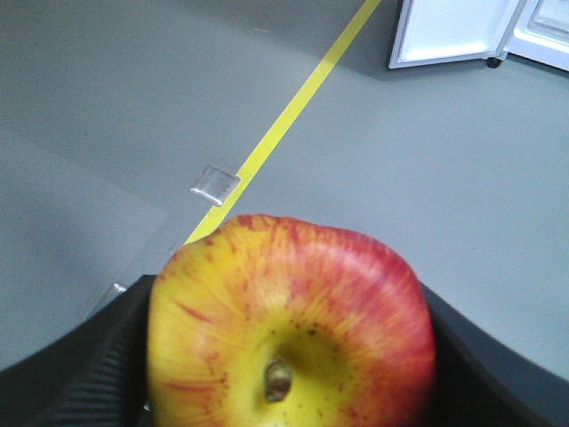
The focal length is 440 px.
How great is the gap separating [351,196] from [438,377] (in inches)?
48.38

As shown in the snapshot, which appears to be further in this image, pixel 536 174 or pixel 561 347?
pixel 536 174

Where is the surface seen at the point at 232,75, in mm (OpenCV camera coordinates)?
(-190, -451, 1600)

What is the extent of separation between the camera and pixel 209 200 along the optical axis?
132.6 centimetres

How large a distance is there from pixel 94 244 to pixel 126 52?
0.811m

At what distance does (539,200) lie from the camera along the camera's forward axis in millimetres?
1287

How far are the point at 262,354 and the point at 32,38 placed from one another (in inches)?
80.45

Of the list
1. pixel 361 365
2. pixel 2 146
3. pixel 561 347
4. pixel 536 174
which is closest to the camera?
pixel 361 365

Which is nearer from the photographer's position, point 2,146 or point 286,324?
point 286,324

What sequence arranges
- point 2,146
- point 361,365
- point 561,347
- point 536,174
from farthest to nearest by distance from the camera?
point 2,146, point 536,174, point 561,347, point 361,365

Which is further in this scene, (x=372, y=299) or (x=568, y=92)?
(x=568, y=92)

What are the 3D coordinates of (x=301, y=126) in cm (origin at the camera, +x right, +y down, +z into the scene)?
(5.7, -24.1, 146.4)

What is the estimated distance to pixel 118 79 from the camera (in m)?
1.607

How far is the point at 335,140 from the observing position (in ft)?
4.683

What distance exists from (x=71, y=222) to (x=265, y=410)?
1.353 meters

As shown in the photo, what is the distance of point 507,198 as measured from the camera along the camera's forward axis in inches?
50.92

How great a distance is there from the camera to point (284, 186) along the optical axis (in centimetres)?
134.3

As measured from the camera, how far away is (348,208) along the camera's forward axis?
129.4cm

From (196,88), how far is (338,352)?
1.564 metres

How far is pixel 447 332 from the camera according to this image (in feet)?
0.317

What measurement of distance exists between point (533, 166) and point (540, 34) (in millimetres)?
513

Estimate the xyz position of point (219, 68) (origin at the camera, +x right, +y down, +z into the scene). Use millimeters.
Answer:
(-242, -479, 1619)

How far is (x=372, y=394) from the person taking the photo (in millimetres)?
98
